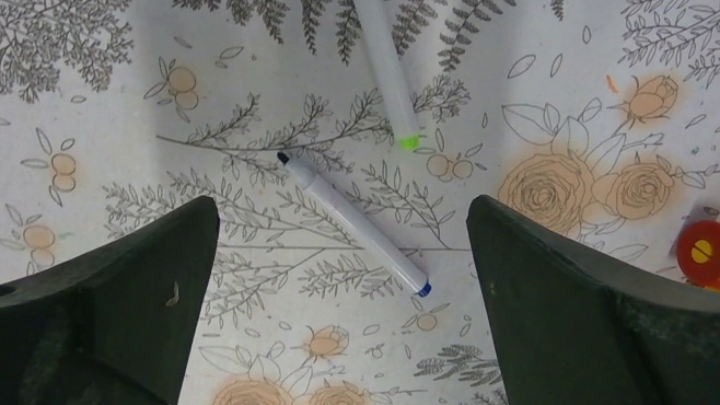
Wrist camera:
For this image, determine the depth of the white-barrelled pen at (312, 184). Use cm. Round it.
19
Check whether the end effector's approach axis comes within 1.2 cm of the tiny green cap at (409, 142).
no
What forward advance puts the fingertips level with the tiny green cap at (409, 142) (cm)? Round it.
4
is the white-barrelled pen at (312, 184) on the gripper's right side
no
